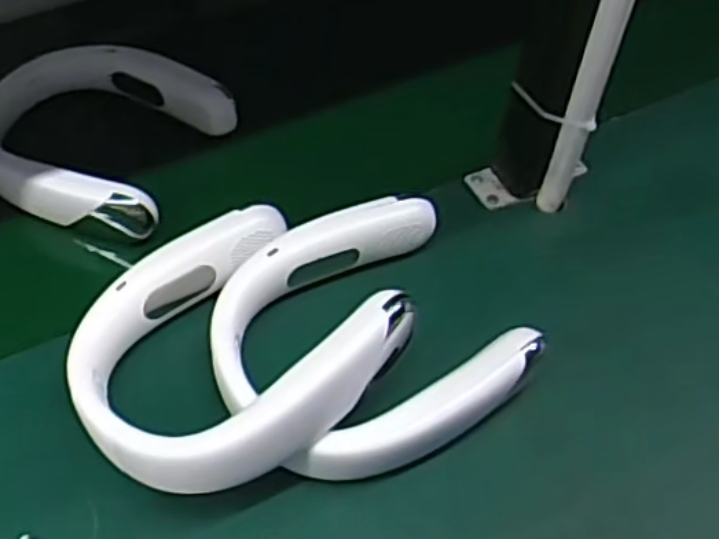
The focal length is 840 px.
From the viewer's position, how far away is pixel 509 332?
1.987ft

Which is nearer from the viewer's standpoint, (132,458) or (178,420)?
(132,458)

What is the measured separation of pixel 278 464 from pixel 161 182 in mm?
372

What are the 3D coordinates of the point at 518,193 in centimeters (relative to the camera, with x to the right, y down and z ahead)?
(14.0, -6.8, 75.9)

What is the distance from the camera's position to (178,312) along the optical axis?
0.63 m

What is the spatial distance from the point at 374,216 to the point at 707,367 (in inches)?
11.86

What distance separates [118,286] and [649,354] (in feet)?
1.53

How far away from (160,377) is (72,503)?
0.11 metres

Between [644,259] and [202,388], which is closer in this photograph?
[202,388]

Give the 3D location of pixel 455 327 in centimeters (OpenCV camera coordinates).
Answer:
(7.1, 4.4, 63.9)

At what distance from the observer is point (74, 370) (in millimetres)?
552

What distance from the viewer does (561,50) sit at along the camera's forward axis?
61.6cm

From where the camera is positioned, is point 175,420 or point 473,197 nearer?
point 175,420

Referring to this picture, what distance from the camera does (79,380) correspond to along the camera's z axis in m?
0.55

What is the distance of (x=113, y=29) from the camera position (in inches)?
67.83

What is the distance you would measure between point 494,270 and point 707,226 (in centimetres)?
18.5

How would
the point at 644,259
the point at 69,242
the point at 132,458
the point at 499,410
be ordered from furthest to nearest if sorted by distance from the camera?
1. the point at 644,259
2. the point at 69,242
3. the point at 499,410
4. the point at 132,458

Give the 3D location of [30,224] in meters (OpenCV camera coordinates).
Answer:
(-0.285, -0.039, 0.704)

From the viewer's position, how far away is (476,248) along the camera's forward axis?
734 millimetres

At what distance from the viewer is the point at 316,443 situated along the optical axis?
539mm

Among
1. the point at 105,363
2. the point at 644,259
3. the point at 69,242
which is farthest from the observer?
the point at 644,259

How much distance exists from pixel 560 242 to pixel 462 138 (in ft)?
0.47

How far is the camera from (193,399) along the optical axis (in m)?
0.59
